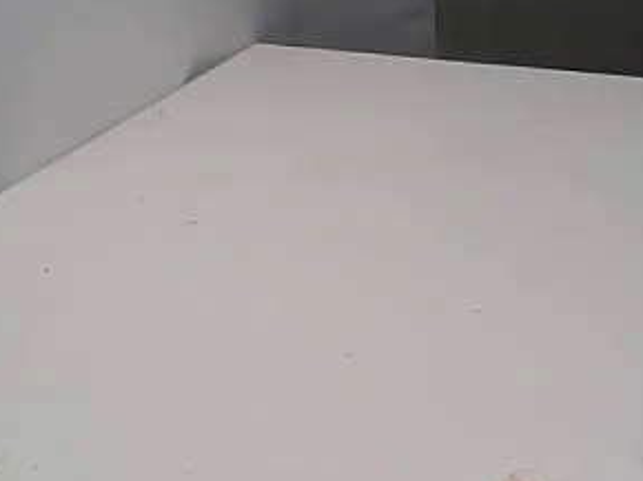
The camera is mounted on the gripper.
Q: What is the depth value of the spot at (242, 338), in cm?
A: 47.0 cm
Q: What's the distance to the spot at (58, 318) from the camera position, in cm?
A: 49.9 cm
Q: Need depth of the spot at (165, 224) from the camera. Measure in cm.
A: 57.5 cm
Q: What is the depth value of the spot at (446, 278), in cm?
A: 49.7 cm
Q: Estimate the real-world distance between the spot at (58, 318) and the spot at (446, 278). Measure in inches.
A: 7.0 in
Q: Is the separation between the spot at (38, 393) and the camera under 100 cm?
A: yes
